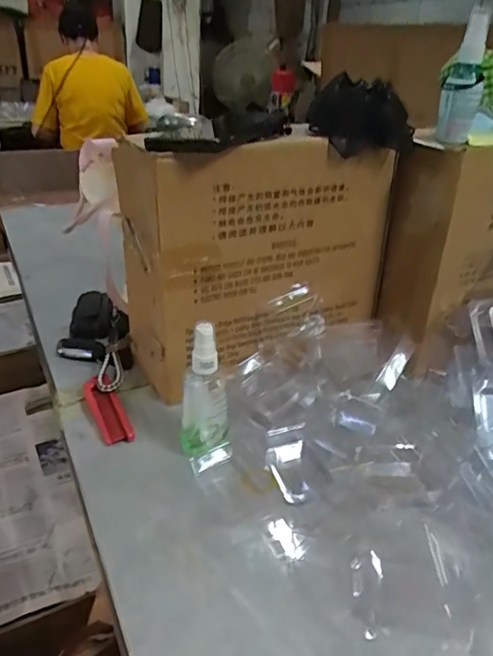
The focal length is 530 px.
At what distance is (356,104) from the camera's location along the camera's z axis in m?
0.520

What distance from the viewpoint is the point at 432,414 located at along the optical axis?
0.577 m

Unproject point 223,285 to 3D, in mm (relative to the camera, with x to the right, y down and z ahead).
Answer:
(-24, -44, 547)

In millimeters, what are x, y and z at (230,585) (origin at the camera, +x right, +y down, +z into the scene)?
(-12, 191, 390)

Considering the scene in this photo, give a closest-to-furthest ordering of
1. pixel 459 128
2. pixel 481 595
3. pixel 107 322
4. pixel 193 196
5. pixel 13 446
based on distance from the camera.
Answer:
pixel 481 595
pixel 193 196
pixel 459 128
pixel 107 322
pixel 13 446

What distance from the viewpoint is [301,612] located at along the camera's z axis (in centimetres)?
37.3

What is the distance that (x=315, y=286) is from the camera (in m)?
0.611

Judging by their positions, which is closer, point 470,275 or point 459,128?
point 459,128

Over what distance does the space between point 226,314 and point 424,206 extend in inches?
9.84

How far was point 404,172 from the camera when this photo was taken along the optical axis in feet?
1.914

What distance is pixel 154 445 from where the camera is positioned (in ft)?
1.723

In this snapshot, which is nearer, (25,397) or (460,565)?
(460,565)

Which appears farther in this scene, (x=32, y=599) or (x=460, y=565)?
(x=32, y=599)

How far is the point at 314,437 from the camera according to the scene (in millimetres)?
542

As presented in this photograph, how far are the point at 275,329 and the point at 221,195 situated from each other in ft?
0.589

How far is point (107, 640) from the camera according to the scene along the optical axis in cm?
64.1

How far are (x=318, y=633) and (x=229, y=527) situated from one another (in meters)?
0.109

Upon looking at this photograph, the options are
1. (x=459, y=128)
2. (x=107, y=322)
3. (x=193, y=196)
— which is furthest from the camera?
(x=107, y=322)

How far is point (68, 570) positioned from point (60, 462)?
258mm

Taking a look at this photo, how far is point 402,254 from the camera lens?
2.038 feet

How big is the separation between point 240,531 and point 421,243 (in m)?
0.371

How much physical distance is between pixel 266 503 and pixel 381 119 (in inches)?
15.48

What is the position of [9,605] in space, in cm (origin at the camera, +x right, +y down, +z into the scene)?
(-33.3, 39.0, 73.8)
